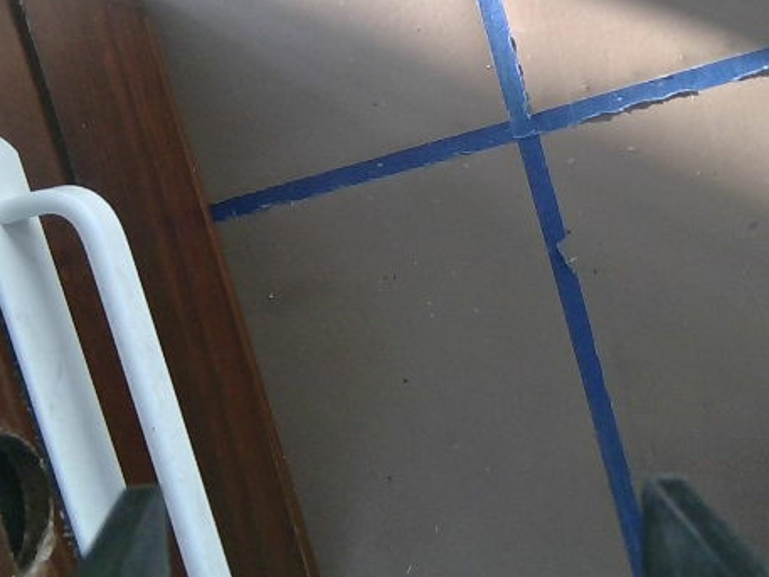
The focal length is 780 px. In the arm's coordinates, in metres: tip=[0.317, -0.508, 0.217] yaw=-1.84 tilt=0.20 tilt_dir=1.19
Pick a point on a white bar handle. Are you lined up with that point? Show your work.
White bar handle: pixel (17, 211)
Going straight down, the gripper lands at: (458, 299)
Offset right in the picture: about -0.117 m
Offset up in the picture: about 0.056 m
Picture right, in the arm's axes = (cos(yaw), sin(yaw)) = (cos(-1.84), sin(-1.84)) = (-0.266, -0.964)
Picture up, in the arm's axes = (-sin(yaw), cos(yaw)) = (0.964, -0.266)
Move = offset right * picture right + offset up * picture up = -0.117 * (-0.266, -0.964) + 0.056 * (0.964, -0.266) = (0.085, 0.098) m
Goal = tip + move = (0.317, -0.508) + (0.085, 0.098) = (0.402, -0.410) m
Distance to move = sqrt(0.085^2 + 0.098^2) = 0.130 m
Lined up (within 0.02 m)? 0.130 >= 0.02, so no
